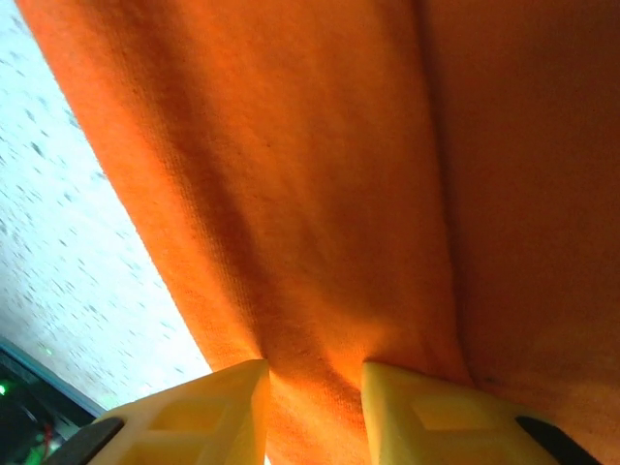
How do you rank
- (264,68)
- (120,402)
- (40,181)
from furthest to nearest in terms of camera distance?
(120,402), (40,181), (264,68)

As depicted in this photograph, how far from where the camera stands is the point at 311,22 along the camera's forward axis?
56mm

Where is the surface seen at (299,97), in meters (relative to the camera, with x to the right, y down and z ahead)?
(-0.002, -0.023, 0.063)

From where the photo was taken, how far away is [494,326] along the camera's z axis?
0.228ft

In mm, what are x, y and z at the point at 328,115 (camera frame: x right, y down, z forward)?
(3, -20, 63)

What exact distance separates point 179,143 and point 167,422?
54mm

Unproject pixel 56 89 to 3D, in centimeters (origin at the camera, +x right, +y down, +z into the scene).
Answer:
(-6.3, -3.6, 9.3)

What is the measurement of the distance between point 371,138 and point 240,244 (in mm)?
39

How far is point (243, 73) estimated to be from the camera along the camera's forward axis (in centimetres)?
6.6

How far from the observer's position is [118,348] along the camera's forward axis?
6.68 inches

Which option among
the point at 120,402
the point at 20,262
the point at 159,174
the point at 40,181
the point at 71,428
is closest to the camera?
the point at 159,174

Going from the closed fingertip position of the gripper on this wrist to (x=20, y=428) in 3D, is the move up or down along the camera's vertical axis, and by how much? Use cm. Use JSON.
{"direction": "down", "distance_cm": 11.2}

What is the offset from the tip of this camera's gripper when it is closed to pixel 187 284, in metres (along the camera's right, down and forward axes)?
(-0.034, -0.022, 0.007)

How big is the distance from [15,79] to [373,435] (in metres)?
0.126

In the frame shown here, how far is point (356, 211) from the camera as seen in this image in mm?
70

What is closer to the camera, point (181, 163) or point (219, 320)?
point (181, 163)

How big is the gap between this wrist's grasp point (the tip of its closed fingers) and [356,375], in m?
0.010

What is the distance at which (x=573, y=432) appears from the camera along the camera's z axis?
73 mm

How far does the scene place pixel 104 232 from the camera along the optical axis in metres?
0.119

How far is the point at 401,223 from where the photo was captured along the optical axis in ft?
0.220

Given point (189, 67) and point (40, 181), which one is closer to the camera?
point (189, 67)

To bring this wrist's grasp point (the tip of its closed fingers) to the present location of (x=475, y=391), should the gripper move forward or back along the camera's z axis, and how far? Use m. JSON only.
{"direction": "back", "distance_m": 0.022}

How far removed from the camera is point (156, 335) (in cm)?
14.2

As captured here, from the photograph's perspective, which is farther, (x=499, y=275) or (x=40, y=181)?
(x=40, y=181)

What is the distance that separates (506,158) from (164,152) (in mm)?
65

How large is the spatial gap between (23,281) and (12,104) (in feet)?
0.383

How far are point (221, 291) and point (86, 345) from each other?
14.1 cm
